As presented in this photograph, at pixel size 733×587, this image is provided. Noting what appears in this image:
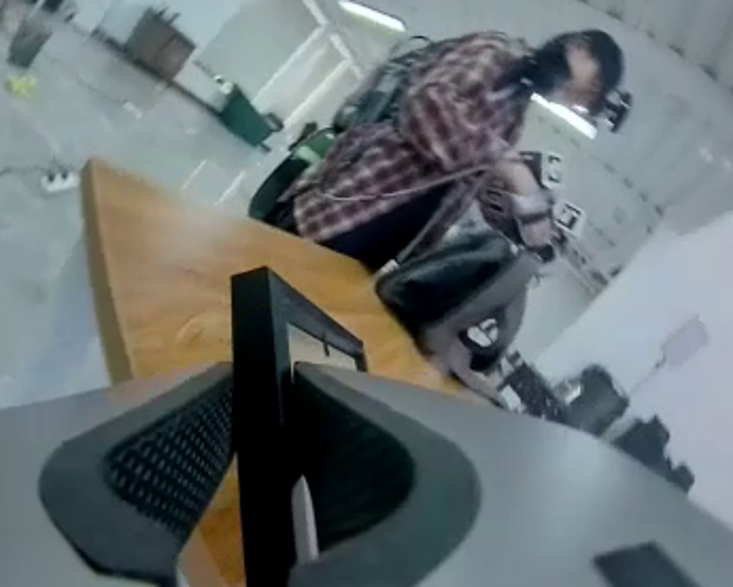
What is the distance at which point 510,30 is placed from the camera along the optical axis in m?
2.410

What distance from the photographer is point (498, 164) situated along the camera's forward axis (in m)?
0.580

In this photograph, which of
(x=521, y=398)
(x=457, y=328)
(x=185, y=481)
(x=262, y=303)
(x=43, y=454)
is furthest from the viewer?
(x=521, y=398)

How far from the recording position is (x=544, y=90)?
61.3 cm

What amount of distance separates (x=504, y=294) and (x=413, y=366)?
189mm

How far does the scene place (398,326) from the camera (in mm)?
598

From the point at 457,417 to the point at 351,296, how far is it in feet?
1.393

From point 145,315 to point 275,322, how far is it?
0.322 feet

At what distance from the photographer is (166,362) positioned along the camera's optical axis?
5.89 inches

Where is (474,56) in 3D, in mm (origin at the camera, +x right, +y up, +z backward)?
(254, 456, -557)

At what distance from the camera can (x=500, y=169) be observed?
58.3 cm

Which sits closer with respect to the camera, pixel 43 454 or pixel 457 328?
pixel 43 454

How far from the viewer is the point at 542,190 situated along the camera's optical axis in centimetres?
58.9

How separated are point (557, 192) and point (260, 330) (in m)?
0.661

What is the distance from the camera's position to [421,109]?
544 millimetres

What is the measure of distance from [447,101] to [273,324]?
1.923 ft

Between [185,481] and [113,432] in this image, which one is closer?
[113,432]

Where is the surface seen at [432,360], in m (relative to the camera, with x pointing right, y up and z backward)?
(0.118, -0.119, -0.609)

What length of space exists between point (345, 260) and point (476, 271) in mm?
239

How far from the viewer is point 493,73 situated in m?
0.567

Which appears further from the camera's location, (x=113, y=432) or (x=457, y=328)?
(x=457, y=328)

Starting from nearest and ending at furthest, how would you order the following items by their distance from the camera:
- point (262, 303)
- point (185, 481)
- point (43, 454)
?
point (43, 454)
point (185, 481)
point (262, 303)

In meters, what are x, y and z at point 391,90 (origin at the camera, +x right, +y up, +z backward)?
(0.090, 0.489, -0.709)
